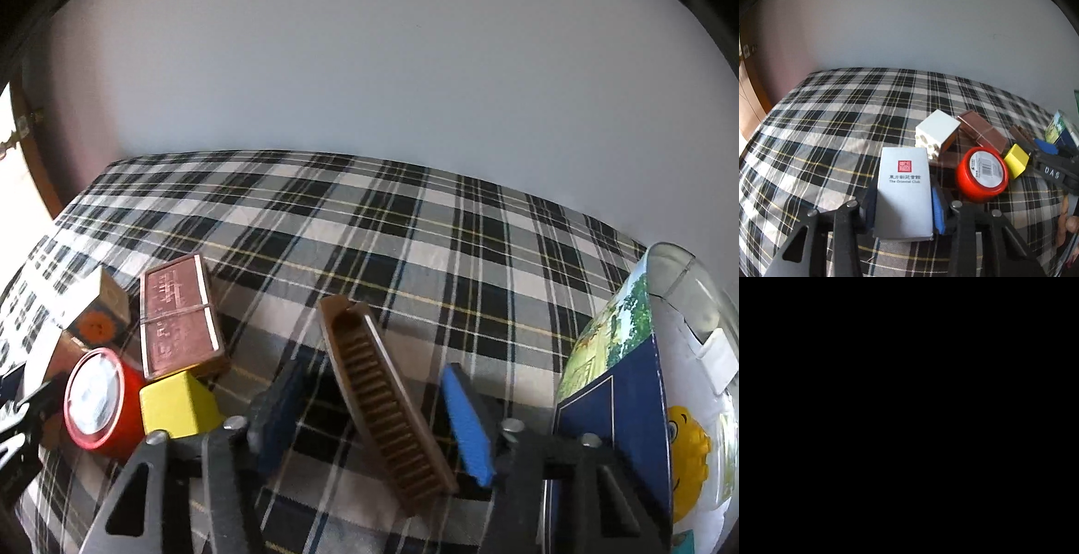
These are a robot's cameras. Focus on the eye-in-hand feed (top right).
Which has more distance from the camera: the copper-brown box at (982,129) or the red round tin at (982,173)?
the copper-brown box
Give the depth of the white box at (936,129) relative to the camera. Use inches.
5.1 inches
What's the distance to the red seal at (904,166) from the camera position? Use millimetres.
107 millimetres
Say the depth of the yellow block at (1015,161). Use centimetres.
11.8 centimetres
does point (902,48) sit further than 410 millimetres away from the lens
no
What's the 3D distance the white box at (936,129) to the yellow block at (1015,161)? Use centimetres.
10.1 centimetres
